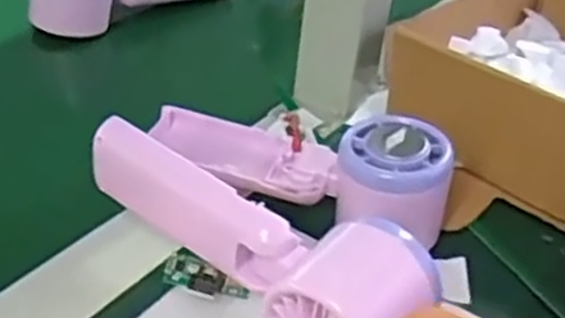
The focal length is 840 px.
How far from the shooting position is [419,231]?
0.431 m

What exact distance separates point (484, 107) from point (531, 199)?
5.9 cm

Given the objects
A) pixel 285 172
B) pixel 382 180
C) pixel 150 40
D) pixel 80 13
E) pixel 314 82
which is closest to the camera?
pixel 382 180

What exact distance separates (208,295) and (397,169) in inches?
4.19

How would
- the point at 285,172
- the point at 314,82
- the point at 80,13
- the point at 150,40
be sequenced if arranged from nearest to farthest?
the point at 285,172 < the point at 314,82 < the point at 80,13 < the point at 150,40

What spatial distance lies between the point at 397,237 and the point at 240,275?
72mm

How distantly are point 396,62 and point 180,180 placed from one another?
17.4cm

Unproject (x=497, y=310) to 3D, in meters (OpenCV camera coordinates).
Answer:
(0.103, 0.073, 0.400)

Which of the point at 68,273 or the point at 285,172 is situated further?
the point at 285,172

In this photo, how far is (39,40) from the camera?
0.605 metres

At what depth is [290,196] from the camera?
0.431m

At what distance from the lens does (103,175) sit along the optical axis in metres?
0.392

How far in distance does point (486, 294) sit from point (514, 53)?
0.723 feet

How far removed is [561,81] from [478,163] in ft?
0.382

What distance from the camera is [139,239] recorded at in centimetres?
41.0

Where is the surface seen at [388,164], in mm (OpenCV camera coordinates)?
(51, 3, 399)

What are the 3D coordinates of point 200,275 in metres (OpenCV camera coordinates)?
(-0.037, 0.052, 0.380)

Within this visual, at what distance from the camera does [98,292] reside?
38.7 centimetres

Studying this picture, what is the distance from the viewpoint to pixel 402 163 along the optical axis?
0.400m

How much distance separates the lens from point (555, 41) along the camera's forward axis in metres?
0.587

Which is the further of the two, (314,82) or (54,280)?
(314,82)

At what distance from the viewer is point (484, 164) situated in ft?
1.576

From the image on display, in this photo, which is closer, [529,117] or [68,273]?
[68,273]
